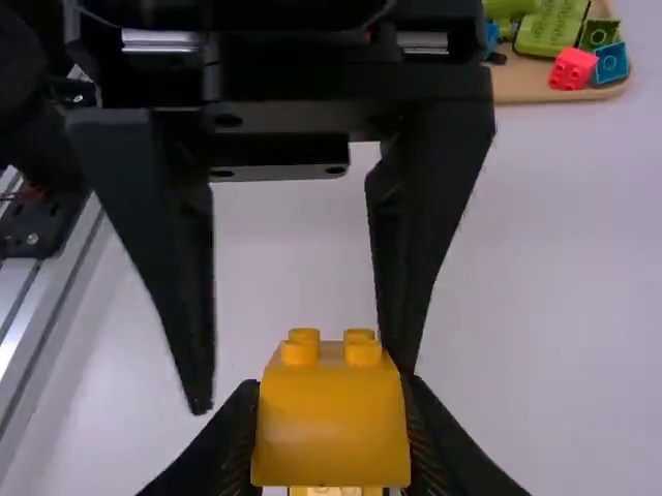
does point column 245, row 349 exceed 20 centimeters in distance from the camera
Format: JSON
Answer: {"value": true}
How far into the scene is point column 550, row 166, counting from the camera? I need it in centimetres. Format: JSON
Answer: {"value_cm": 36.3}
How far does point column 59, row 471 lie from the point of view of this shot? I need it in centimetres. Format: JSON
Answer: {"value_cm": 29.6}
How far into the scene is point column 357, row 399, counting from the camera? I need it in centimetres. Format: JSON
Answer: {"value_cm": 8.5}
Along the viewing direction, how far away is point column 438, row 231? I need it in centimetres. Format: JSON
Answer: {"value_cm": 10.5}
